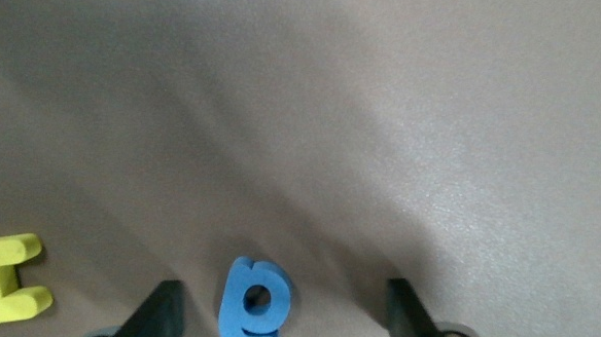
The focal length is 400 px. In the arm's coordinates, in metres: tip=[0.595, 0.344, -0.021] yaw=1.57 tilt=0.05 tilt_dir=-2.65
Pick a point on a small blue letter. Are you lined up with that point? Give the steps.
Small blue letter: at (255, 308)
Where the gripper would land: (285, 287)
Offset right in the image ≈ -0.009 m
Offset up in the image ≈ 0.001 m
Image right, in the arm's axes = (cos(yaw), sin(yaw)) = (cos(1.57), sin(1.57)) = (0.001, 1.000)
Image up, in the arm's axes = (-sin(yaw), cos(yaw)) = (-1.000, 0.001)
Move = offset right · image right + offset up · image up = -0.009 · (0.001, 1.000) + 0.001 · (-1.000, 0.001) = (-0.001, -0.009) m
Target = tip + move = (0.595, 0.344) + (-0.001, -0.009) = (0.594, 0.335) m
Length of the move = √((-0.001)² + (-0.009)²) = 0.009 m
Lined up (within 0.02 m)? 0.009 < 0.02, so yes
